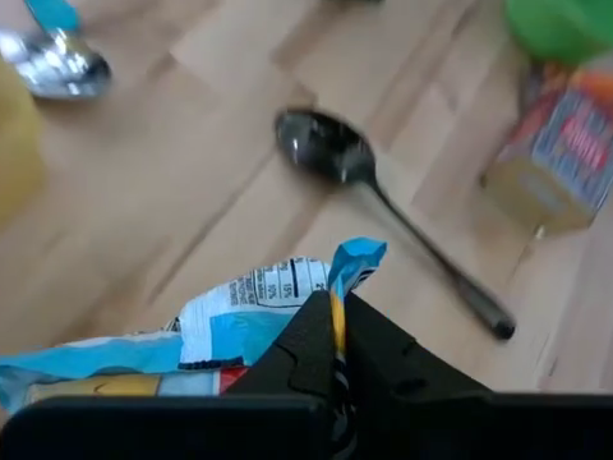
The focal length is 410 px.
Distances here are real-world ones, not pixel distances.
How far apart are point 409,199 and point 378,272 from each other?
0.189ft

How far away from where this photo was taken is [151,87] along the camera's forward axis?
0.794 feet

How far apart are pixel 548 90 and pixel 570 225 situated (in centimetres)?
12.6

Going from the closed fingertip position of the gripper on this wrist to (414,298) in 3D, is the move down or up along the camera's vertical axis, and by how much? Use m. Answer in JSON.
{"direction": "down", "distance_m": 0.022}

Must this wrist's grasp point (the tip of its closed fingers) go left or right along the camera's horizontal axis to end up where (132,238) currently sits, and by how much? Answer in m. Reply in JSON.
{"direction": "left", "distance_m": 0.098}

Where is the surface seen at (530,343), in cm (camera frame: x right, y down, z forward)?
(14.9, 7.5, 27.8)

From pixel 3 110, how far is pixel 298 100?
165 millimetres

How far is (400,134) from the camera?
294mm

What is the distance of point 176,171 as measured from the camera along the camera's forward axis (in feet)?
0.761

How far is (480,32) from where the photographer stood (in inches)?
14.02

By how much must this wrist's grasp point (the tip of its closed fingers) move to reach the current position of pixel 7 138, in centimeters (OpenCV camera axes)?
(-11.9, -5.5, 4.1)

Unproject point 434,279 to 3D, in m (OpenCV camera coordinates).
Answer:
(0.082, 0.032, 0.267)

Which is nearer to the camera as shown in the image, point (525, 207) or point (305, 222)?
point (305, 222)

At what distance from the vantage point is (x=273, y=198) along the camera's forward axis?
0.247m

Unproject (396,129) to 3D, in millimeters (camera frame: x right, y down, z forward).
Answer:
(63, -71, 294)

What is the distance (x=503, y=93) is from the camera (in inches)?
13.49

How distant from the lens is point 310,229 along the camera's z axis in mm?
249

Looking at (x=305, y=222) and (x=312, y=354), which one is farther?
(x=305, y=222)

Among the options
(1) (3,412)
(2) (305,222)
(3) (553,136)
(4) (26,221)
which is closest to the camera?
(1) (3,412)

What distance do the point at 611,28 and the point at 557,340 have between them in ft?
0.883

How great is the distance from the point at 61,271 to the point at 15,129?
0.075 meters

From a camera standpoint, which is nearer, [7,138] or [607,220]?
[7,138]

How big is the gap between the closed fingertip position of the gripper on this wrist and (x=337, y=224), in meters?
0.149

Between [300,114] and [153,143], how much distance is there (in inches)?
3.62

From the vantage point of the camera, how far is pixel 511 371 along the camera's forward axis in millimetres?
266

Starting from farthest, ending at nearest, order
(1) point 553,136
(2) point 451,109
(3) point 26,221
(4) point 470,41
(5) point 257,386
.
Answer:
(4) point 470,41, (2) point 451,109, (1) point 553,136, (3) point 26,221, (5) point 257,386

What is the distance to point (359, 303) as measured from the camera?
3.79 inches
